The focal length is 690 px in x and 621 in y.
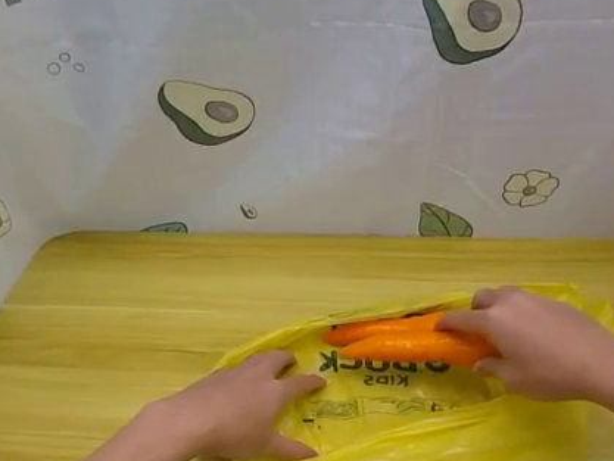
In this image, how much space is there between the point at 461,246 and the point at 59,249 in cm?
46.9

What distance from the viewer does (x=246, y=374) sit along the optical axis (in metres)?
0.546

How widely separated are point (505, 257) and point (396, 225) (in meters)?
0.124

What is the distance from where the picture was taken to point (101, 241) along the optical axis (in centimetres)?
82.0

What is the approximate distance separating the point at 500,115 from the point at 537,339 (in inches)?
11.06

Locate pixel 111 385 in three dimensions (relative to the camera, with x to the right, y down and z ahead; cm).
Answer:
(-18.5, 16.3, 64.5)

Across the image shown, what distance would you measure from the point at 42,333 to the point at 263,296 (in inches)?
9.12

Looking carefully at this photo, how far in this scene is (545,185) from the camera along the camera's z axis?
2.364 ft

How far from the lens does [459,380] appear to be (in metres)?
0.611

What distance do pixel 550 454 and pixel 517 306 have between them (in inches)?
5.29

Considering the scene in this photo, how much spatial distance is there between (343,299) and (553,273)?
21.7 cm

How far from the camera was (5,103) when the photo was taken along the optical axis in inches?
26.30

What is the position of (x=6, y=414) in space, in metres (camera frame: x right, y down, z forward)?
(-0.274, 0.186, 0.616)

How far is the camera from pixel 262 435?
0.505 metres

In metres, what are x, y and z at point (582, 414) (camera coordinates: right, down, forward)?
(0.224, 0.166, 0.557)

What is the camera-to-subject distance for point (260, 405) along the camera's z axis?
521mm

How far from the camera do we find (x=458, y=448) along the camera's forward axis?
52.0 centimetres

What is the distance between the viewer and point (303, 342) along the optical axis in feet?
2.190
